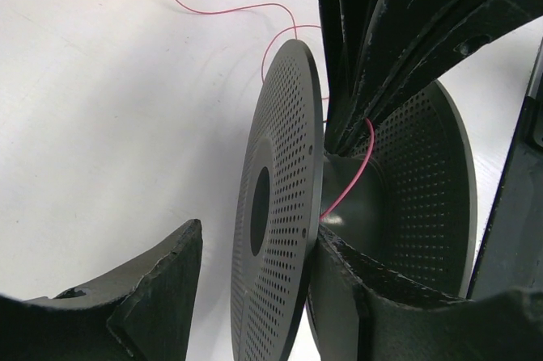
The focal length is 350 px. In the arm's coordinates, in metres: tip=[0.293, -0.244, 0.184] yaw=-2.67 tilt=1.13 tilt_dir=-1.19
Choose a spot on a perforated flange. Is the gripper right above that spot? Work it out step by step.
Perforated flange: pixel (277, 221)
Spot straight below the gripper: (221, 251)
Offset right in the picture ≈ 0.008 m
Offset up in the picture ≈ 0.003 m
Picture right, in the arm's axes = (cos(yaw), sin(yaw)) = (cos(-2.67), sin(-2.67)) = (-0.891, -0.454)
Picture up, in the arm's axes = (-sin(yaw), cos(yaw)) = (0.454, -0.891)
Move = offset right × picture right + offset up × picture up = 0.008 × (-0.891, -0.454) + 0.003 × (0.454, -0.891) = (-0.006, -0.006) m
New position = tip + move = (0.293, -0.244) + (-0.006, -0.006) = (0.287, -0.250) m
Distance to move = √((-0.006)² + (-0.006)²) = 0.008 m
Lined up (within 0.02 m)? 0.008 < 0.02, so yes
